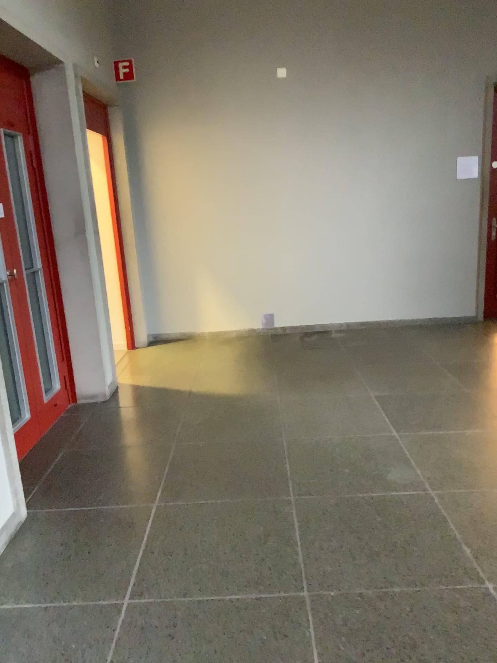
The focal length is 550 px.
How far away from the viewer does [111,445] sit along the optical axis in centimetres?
340

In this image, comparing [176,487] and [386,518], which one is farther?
[176,487]

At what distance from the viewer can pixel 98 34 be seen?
184 inches

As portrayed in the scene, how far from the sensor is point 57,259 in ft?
12.9

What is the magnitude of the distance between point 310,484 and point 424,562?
2.45 feet

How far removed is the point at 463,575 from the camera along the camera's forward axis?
2.12m

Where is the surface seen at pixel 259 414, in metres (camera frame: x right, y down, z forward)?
(0.08, 0.62, 3.77)

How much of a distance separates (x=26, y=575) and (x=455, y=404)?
2.79m

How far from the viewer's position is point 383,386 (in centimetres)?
415

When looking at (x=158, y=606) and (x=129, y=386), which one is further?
(x=129, y=386)

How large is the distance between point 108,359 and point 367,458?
87.0 inches

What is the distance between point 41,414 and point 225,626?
7.12ft

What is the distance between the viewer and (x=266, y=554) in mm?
2299

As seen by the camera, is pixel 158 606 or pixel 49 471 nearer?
pixel 158 606

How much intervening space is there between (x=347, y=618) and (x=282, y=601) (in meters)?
0.24

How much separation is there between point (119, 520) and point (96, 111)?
144 inches

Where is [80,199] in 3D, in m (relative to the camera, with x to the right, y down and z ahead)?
(-1.22, -0.91, 3.98)

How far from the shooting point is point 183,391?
4.26 m

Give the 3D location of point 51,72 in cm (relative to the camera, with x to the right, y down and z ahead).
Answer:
(-130, -168, 365)

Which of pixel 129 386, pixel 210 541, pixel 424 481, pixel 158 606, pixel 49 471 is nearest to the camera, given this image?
pixel 158 606

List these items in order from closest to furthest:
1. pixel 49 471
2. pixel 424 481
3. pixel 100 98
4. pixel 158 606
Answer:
pixel 158 606, pixel 424 481, pixel 49 471, pixel 100 98

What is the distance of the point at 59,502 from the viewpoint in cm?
278

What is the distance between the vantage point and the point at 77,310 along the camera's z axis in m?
4.09
